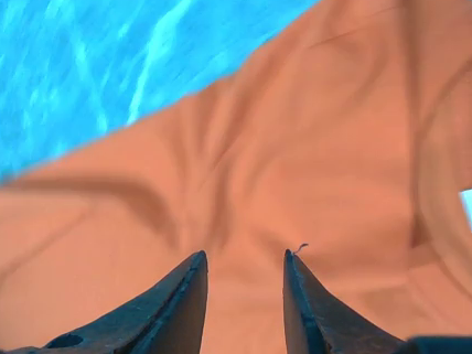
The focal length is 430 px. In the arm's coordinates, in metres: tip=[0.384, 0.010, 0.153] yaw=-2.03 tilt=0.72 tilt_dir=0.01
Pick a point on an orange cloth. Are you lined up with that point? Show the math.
Orange cloth: pixel (342, 143)
Where the gripper would land if lowered straight down: (331, 192)
Offset right in the picture ~ 0.006 m
Offset up in the picture ~ 0.030 m
Picture right, in the arm's axes = (cos(yaw), sin(yaw)) = (cos(-2.03), sin(-2.03)) = (-0.443, -0.896)
Picture up, in the arm's axes = (-sin(yaw), cos(yaw)) = (0.896, -0.443)
Move = offset right * picture right + offset up * picture up = 0.006 * (-0.443, -0.896) + 0.030 * (0.896, -0.443) = (0.024, -0.019) m
Target = tip + move = (0.384, 0.010) + (0.024, -0.019) = (0.408, -0.009) m
Distance to move = sqrt(0.024**2 + (-0.019)**2) = 0.031 m
Lined up (within 0.02 m)? 0.031 >= 0.02, so no
